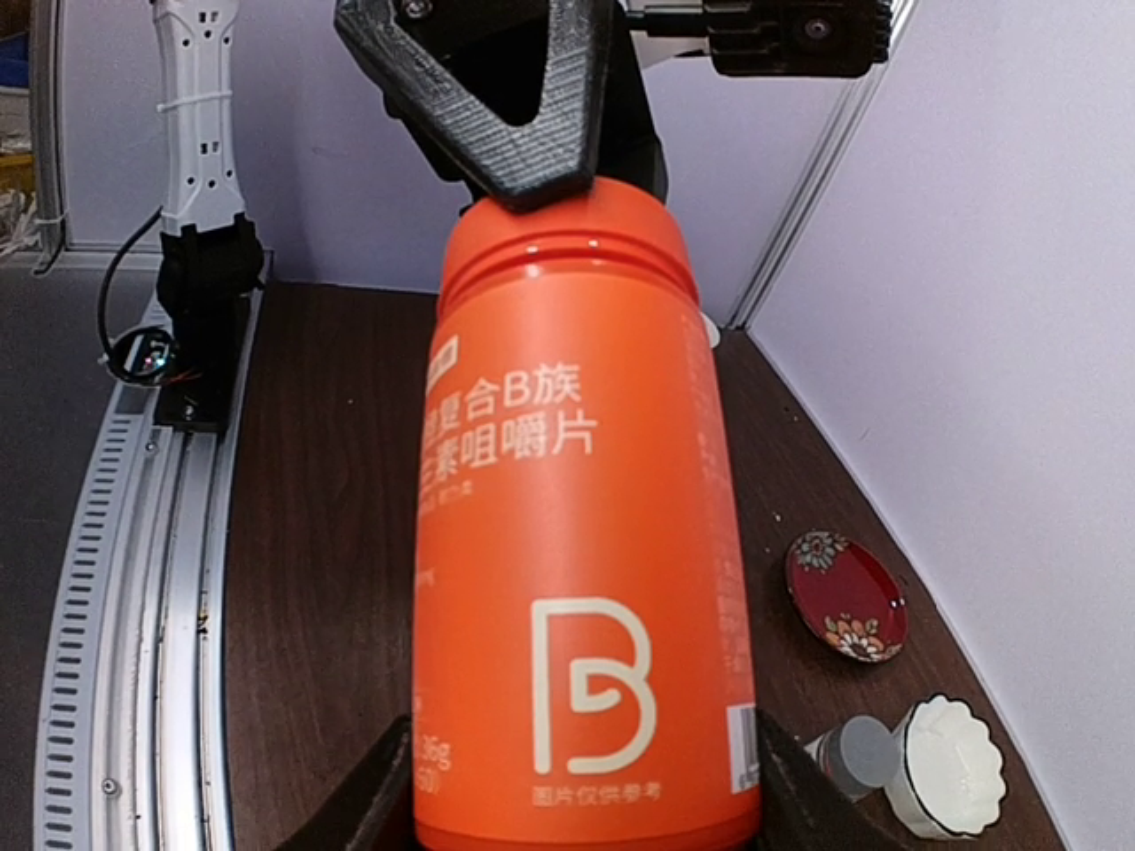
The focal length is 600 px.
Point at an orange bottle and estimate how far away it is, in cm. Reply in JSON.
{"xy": [586, 717], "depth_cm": 6.3}
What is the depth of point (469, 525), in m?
0.077
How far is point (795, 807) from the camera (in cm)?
6.2
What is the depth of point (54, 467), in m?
0.358
